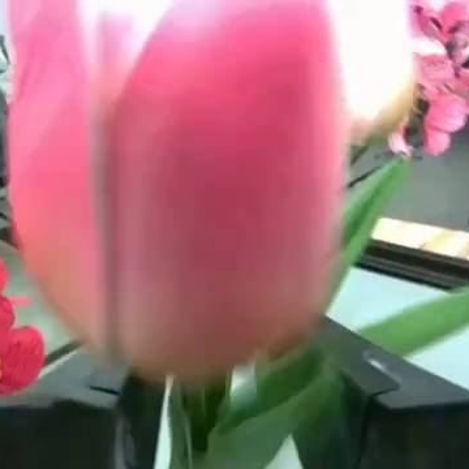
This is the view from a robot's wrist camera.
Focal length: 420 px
**Compute the distance along the gripper's forward axis from the finger tips to the leaf located at (438,318).**
Around 1.3 cm to go.

**Compute the lateral displacement of the leaf located at (438,318) from the center of the fingertips.**
About 6.7 cm to the right.

